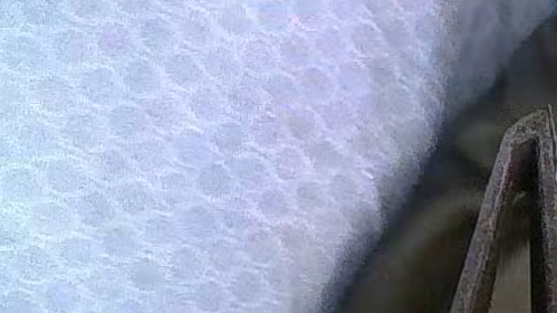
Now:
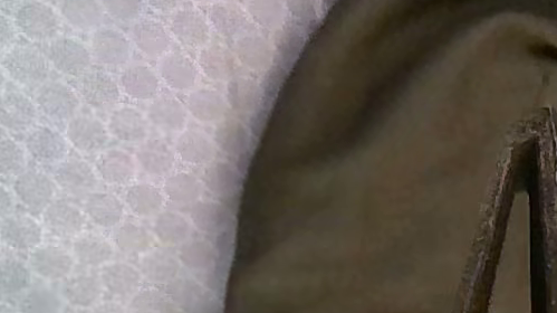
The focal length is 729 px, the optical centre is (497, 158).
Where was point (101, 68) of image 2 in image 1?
[175, 285]
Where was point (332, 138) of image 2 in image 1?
out of view
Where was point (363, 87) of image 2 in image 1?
[416, 295]
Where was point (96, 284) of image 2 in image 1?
out of view
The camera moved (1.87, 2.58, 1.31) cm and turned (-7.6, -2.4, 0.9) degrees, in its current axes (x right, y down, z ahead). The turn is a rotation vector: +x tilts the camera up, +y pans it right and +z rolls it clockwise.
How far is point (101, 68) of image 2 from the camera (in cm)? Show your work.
Match in image 1: (175, 285)
Lens distortion: small
With the camera's turn undone = (175, 285) rotated by (7.6, 2.4, -0.9) degrees = (216, 190)
Parallax in y = 190 - 68 = 122 px
Pixels from centre = 190 - 158 = 32 px
Depth = (focal length * move down - pixels from centre * move ahead) / parallax = (729 * 2.58 - 32 * 1.31) / 122 = (1880.82 - 41.92) / 122 = 1838.9 / 122 = 15.1 cm
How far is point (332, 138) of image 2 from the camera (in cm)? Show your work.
Match in image 1: out of view, so can't triangulate
Estimated depth ~ 16.4 cm
